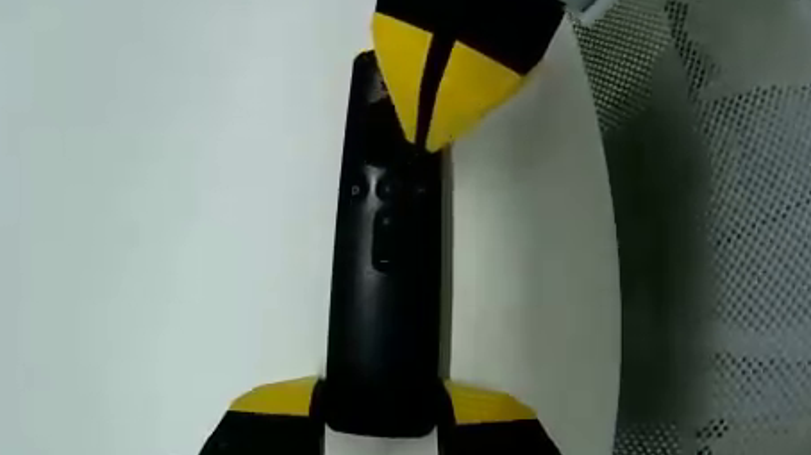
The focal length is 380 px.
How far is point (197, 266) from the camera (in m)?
0.14
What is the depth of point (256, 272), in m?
0.14
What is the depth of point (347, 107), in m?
0.16
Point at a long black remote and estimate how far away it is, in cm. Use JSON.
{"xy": [384, 336], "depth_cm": 12.2}
